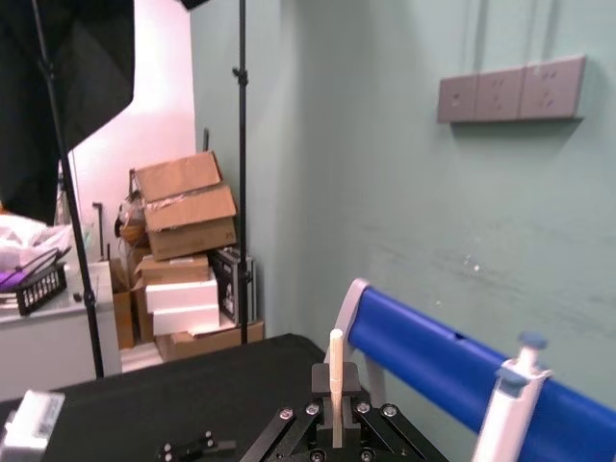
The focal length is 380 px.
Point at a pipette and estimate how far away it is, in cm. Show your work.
Location: (510, 403)
Opposite edges: (492, 393), (534, 409)
Span in pixels = √((534 − 492)² + (409 − 393)²) = 45 px
Physical span ≈ 3.1 cm
Depth = focal length × physical span / span in pixels = 380 × 3.1 / 45 = 26.2 cm
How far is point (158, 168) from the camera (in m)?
1.671
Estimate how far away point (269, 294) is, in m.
1.719
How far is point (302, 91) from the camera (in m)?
1.292
